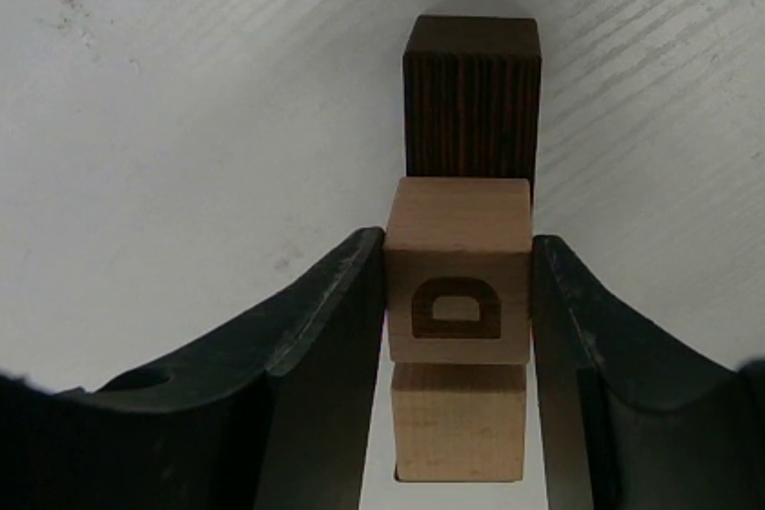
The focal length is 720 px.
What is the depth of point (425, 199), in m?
0.155
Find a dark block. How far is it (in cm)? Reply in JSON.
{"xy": [470, 66], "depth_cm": 15.1}
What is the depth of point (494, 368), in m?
0.156
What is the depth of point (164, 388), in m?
0.069
